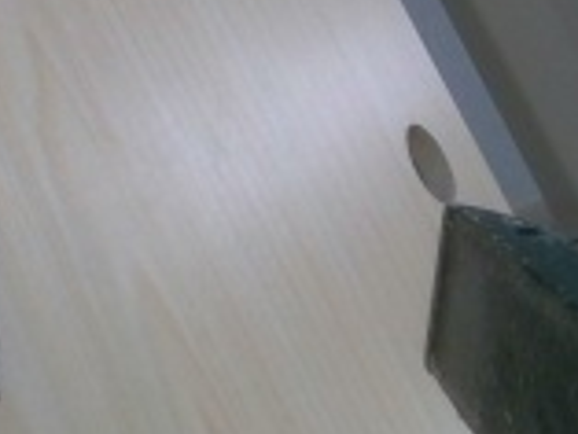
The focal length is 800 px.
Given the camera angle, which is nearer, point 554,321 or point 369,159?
point 554,321

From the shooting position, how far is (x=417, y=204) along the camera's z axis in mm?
460

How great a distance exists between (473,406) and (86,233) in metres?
0.172

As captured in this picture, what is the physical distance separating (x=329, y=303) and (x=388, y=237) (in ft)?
0.262

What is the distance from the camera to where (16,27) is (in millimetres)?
255

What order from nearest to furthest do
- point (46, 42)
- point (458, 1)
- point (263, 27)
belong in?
1. point (46, 42)
2. point (263, 27)
3. point (458, 1)

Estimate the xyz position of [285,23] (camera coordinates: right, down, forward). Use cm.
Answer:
(-0.3, -9.9, 41.3)

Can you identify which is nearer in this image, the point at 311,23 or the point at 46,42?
the point at 46,42

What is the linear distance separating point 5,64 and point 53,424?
114mm

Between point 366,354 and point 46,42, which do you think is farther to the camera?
point 366,354

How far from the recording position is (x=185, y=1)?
1.130 ft

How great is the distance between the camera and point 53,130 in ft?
0.828

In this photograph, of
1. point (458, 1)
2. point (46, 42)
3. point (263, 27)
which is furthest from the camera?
point (458, 1)

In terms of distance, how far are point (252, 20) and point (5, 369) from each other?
0.233 meters

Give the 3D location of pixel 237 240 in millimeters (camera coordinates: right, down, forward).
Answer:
(-21, 9, 314)

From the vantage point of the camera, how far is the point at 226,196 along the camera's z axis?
318 millimetres

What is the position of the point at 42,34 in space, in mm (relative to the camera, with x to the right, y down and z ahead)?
(-84, -63, 264)

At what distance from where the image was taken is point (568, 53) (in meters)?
1.830

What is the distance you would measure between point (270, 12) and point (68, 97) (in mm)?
167

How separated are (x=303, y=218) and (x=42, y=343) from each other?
0.162 meters

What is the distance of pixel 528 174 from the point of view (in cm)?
202.1

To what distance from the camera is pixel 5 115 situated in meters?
0.238

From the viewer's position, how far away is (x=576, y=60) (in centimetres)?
183.3
